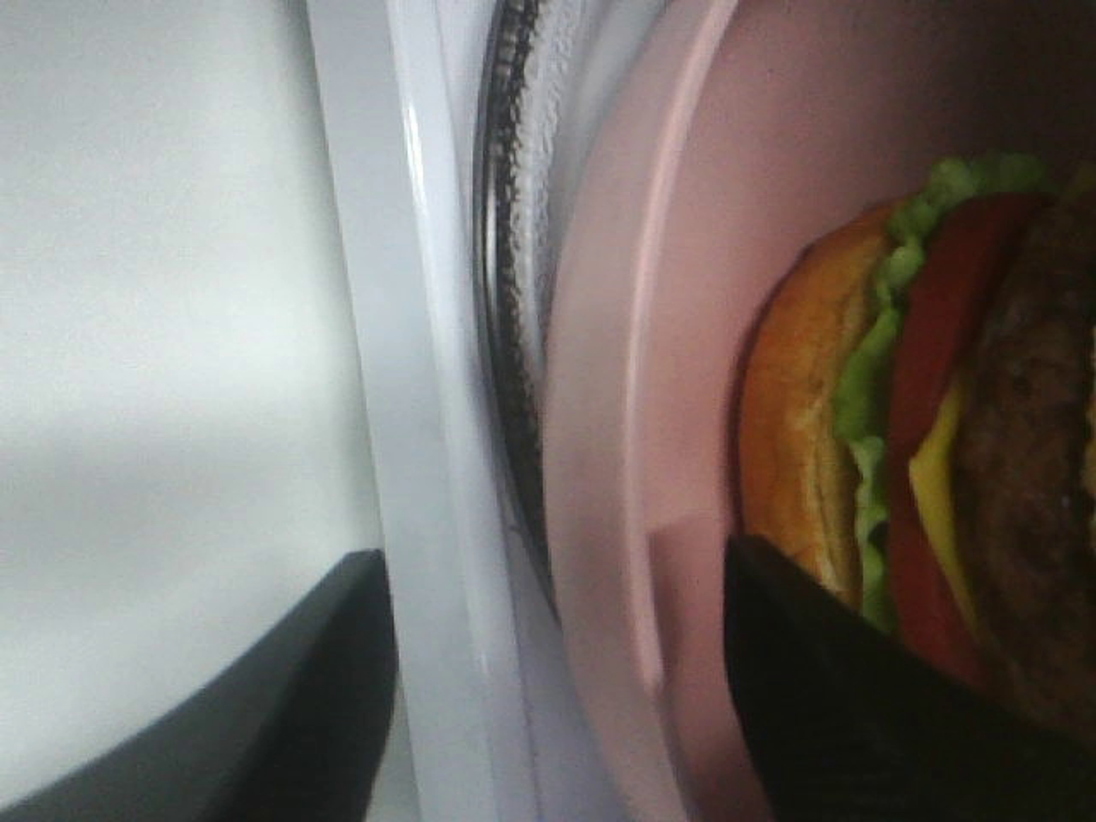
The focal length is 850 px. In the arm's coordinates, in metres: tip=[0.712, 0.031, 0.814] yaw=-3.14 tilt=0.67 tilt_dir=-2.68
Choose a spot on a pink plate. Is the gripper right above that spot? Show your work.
Pink plate: at (634, 377)
Spot straight below the gripper: (584, 667)
Offset right in the image ≈ -0.003 m
Offset up in the image ≈ 0.040 m
Image right, in the arm's axes = (cos(yaw), sin(yaw)) = (cos(-3.14), sin(-3.14)) = (-1.000, -0.002)
Image up, in the arm's axes = (-sin(yaw), cos(yaw)) = (0.002, -1.000)
Move = offset right × image right + offset up × image up = -0.003 × (-1.000, -0.002) + 0.040 × (0.002, -1.000) = (0.003, -0.040) m
New position = tip + move = (0.712, 0.031) + (0.003, -0.040) = (0.715, -0.009) m
Length of the move = √(0.003² + (-0.040)²) = 0.040 m
Lined up (within 0.02 m)? 0.040 ≥ 0.02, so no
